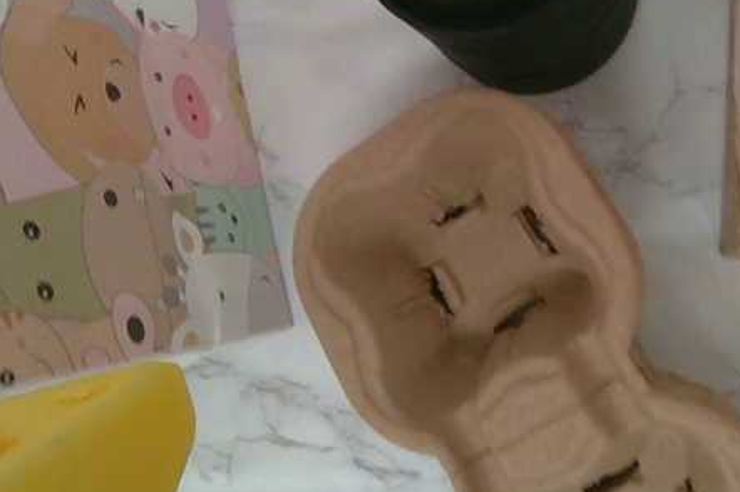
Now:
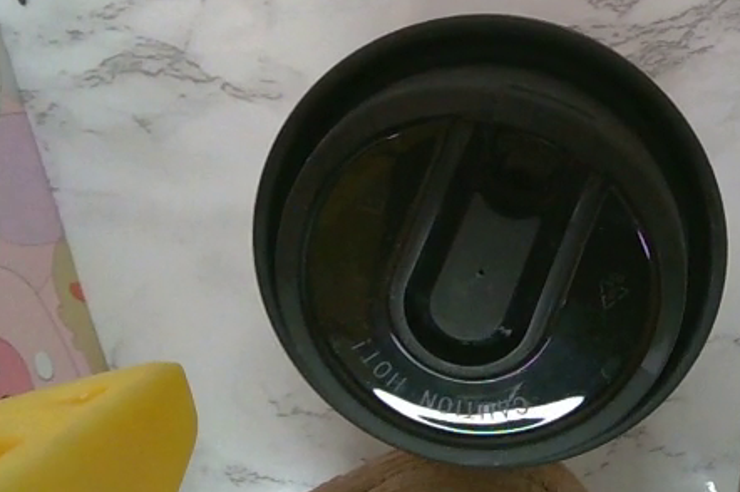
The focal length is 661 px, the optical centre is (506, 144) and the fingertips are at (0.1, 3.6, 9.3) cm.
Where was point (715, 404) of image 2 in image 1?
[695, 138]
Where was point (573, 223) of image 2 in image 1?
out of view
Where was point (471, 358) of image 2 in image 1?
out of view
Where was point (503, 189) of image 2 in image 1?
out of view
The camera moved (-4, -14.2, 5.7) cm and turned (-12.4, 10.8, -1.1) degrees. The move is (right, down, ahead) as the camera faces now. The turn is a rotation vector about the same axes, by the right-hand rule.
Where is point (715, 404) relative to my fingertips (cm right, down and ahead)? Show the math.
Match in image 1: (695, 138)
Lens distortion: small
Without the rotation = (695, 138) rotated by (12.4, -10.8, 1.1) degrees = (570, -3)
Shift in y = -3 - 404 = -407 px
Pixels from centre = -3 - 144 = -147 px
Depth = (focal length * move down - pixels from centre * move ahead) / shift = (661 * (-14.2) - (-147) * 5.7) / (-407) = (-9386.2 - (-837.9)) / (-407) = -8548.3 / (-407) = 21.0 cm
Right of the camera = (x - centre x) * depth / focal length = (715 - 506) * 21.0 / 661 = 6.6 cm
Down from the camera = (y - centre y) * depth / focal length = (404 - 144) * 21.0 / 661 = 8.3 cm
From the fingertips = (right, down, depth) - fingertips = (6.6, 8.3, 21.0) - (0.1, 3.6, 9.3) = (6.5, 4.7, 11.7) cm
Between the fingers? no
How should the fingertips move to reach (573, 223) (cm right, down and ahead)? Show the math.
Match in image 1: out of view, so can't triangulate
Estimated depth: about 10.7 cm
Right of the camera = (x - centre x) * depth / focal length = (573 - 506) * 10.7 / 661 = 1.1 cm
Down from the camera = (y - centre y) * depth / focal length = (223 - 144) * 10.7 / 661 = 1.3 cm
From the fingertips = (right, down, depth) - fingertips = (1.1, 1.3, 10.7) - (0.1, 3.6, 9.3) = (1.0, -2.3, 1.4) cm
Between the fingers? no
